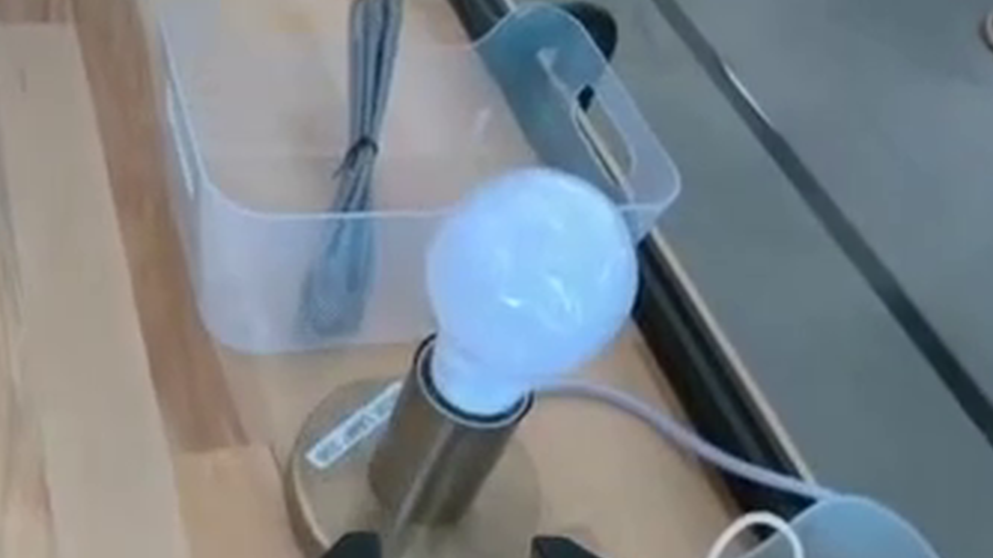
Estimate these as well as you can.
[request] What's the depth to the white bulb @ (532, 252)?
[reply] around 24.8 cm
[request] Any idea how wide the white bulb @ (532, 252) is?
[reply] around 5.6 cm
